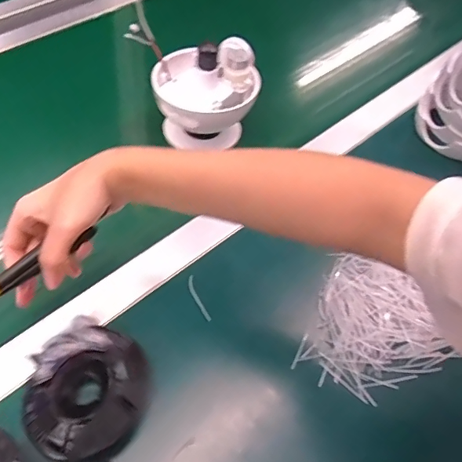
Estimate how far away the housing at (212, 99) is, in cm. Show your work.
Edge pixels: (207, 43), (207, 149)
Actual span: about 12.2 cm
Apparent span = 149 - 43 = 106 px
Focal length: about 470 px
Depth = focal length * actual span / apparent span = 470 * 12.2 / 106 = 54.1 cm
